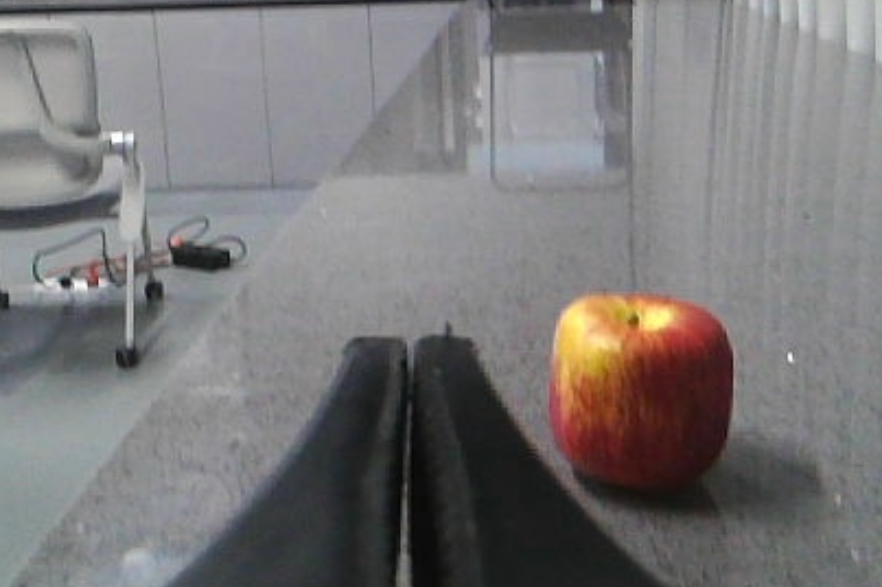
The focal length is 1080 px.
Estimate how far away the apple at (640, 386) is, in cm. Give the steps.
Physical span ≈ 7.4 cm
Endpoints: (633, 491), (647, 295)
Span in pixels = √((647 - 633)² + (491 - 295)²) = 196 px
Depth = focal length · physical span / span in pixels = 1080 · 7.4 / 196 = 40.8 cm
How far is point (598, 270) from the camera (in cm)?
66.9
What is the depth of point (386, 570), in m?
0.079
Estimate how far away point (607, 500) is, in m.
0.400
